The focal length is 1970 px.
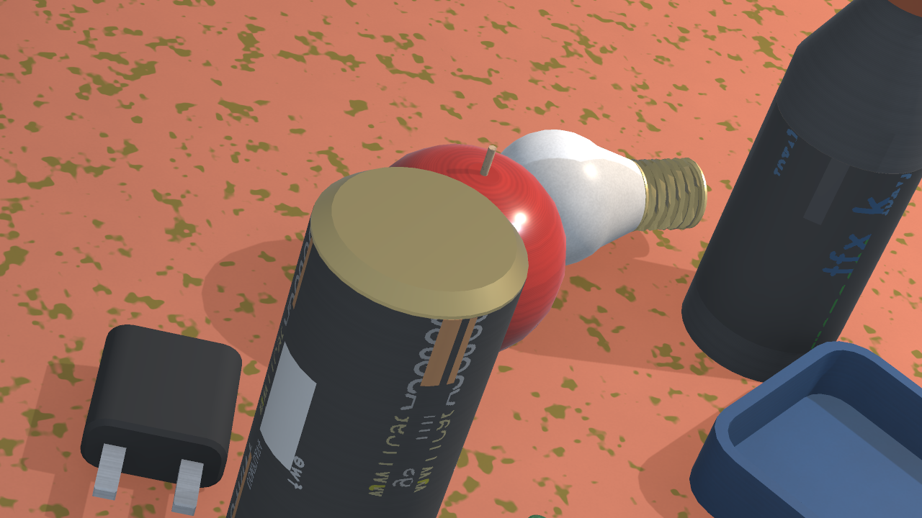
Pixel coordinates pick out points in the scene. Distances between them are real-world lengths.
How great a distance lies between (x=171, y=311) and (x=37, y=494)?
0.297 ft

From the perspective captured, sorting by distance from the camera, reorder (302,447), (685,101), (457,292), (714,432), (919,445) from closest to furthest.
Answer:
(457,292) → (302,447) → (714,432) → (919,445) → (685,101)

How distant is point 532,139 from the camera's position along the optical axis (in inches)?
26.22

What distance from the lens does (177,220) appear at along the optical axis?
0.652m

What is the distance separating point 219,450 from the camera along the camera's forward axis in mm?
553

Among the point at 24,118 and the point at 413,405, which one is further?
the point at 24,118

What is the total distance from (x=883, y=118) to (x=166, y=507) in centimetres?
24.5

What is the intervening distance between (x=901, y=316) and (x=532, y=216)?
0.183 meters

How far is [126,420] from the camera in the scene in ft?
1.798

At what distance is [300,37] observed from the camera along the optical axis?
0.754 meters

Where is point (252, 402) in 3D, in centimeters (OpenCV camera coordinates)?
(-6.3, 4.4, 59.6)

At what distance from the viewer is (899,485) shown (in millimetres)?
641

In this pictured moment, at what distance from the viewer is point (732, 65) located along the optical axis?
824 millimetres

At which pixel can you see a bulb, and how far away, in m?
(609, 189), 0.662 m

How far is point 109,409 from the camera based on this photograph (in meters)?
0.550

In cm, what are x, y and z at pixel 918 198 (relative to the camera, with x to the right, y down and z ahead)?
(18.2, -2.4, 78.3)

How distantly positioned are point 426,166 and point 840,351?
15.6cm

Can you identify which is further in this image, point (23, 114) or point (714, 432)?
point (23, 114)
